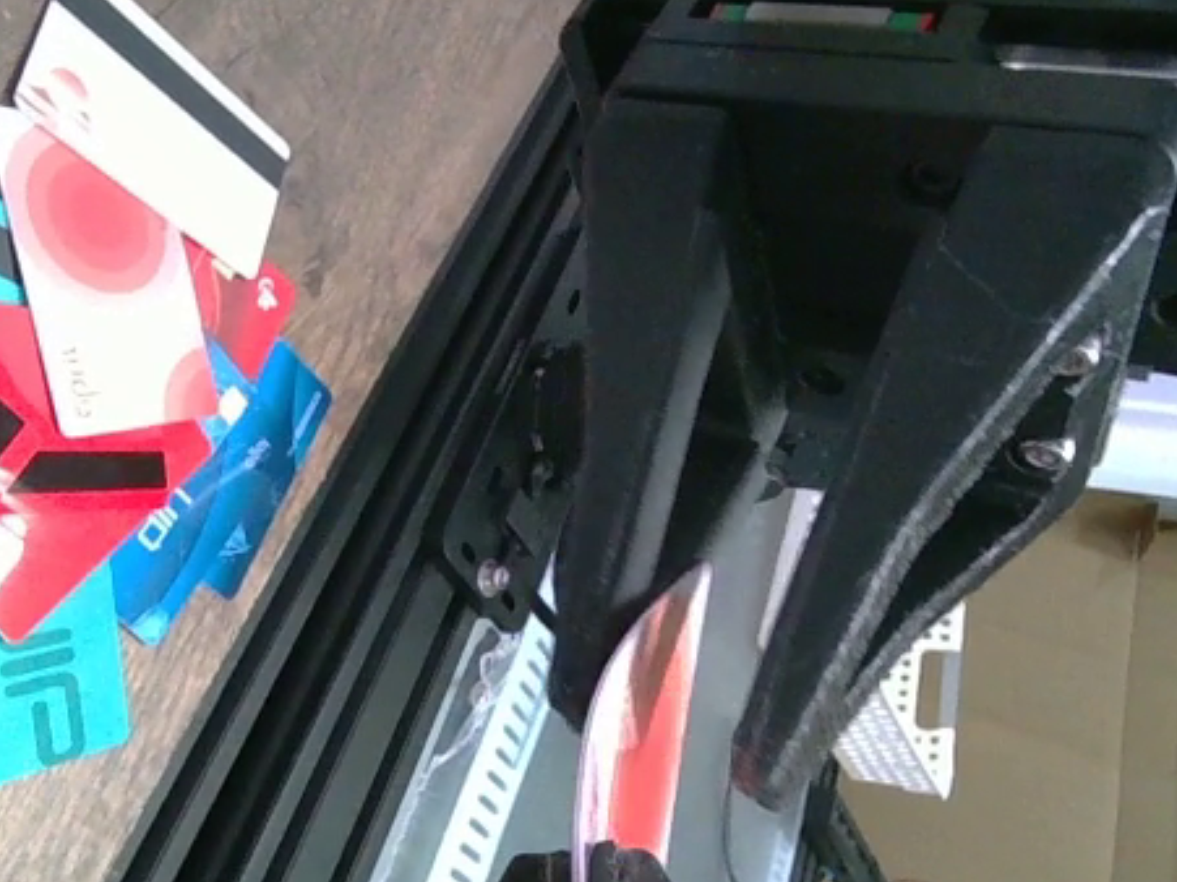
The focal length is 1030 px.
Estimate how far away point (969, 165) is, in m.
0.114
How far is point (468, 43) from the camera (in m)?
0.440
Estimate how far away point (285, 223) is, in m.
0.347
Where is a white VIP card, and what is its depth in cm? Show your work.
Pixel: (110, 84)
Edges: (42, 23), (270, 218)
Size in the image = sqrt((270 - 42)^2 + (218 - 23)^2) = 300 px
Physical size: about 8.4 cm
Distance from the camera = focal length * physical size / size in the image = 1030 * 8.4 / 300 = 28.8 cm
